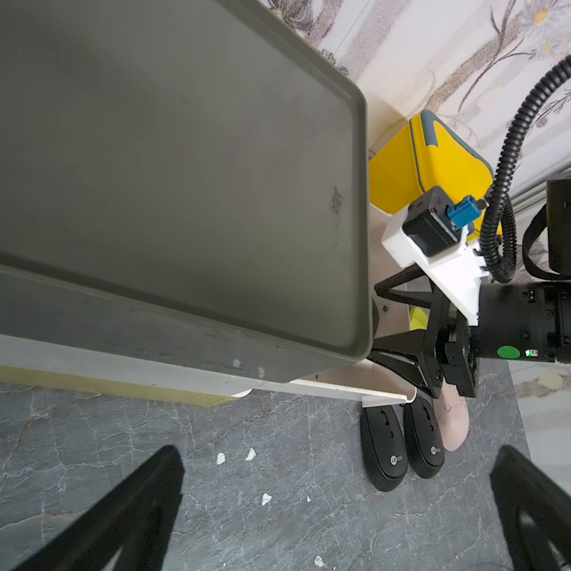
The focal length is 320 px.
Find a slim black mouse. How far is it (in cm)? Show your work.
Position in the image: (381, 433)
Opposite edges: (362, 451), (405, 446)
Span in pixels = √((405 - 362)² + (451 - 446)²) = 43 px
True span ≈ 5.6 cm
Distance from the camera = focal length × true span / span in pixels = 320 × 5.6 / 43 = 41.7 cm
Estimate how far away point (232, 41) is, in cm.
18.2
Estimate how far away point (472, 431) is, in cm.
56.5
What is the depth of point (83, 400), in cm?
24.8
